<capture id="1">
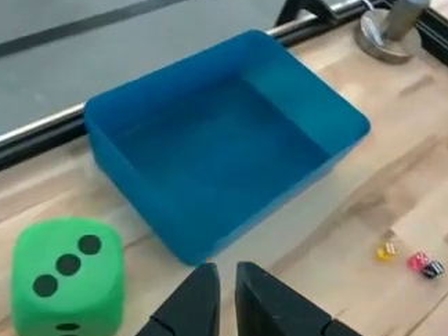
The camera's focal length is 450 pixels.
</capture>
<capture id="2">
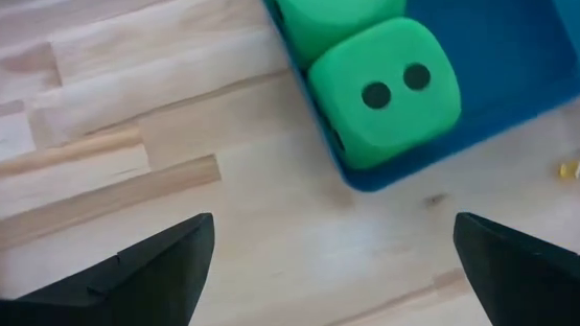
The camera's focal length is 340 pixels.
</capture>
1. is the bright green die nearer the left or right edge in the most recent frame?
Right
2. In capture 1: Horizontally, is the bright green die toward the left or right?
Left
